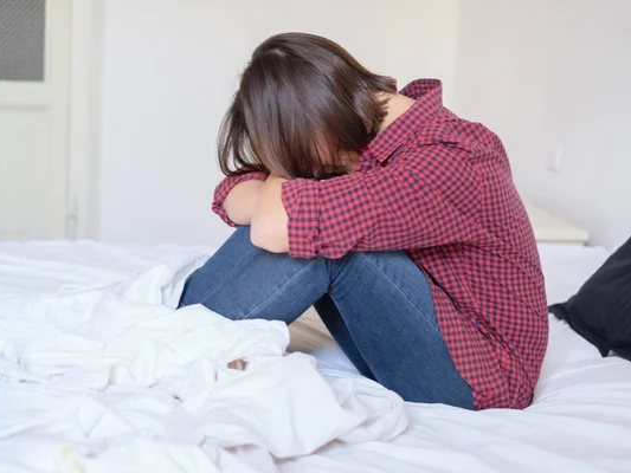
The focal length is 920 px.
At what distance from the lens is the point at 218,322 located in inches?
54.8

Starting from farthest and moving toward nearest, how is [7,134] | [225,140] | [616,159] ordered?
[7,134] > [616,159] > [225,140]

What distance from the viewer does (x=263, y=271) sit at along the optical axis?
1.40 metres

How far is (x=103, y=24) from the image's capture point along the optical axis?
3494 mm

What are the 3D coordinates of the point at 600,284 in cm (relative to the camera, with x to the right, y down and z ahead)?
(58, 10, 187)

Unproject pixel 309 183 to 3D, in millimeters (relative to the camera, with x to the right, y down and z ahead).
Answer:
(-8, -75, 1311)

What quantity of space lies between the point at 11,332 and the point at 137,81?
88.7 inches

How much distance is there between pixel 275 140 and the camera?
1.37 m

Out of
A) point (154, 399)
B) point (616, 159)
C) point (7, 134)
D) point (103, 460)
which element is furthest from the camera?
point (7, 134)

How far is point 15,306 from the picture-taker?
1.52 metres

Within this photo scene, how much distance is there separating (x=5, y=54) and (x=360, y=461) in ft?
9.50

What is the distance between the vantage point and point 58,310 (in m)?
1.52

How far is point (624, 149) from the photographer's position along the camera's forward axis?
240cm

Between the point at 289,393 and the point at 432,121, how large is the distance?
1.55ft

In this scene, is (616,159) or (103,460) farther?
(616,159)

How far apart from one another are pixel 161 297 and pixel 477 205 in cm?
54

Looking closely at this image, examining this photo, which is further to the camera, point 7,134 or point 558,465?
point 7,134

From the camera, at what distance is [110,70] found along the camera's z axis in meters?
3.53

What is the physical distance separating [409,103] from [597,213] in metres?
1.29

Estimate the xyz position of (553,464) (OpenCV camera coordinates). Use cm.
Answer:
(31, 30, 120)

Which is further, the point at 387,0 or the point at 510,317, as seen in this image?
the point at 387,0

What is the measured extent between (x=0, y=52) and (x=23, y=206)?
61 centimetres

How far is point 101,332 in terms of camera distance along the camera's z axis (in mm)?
1454
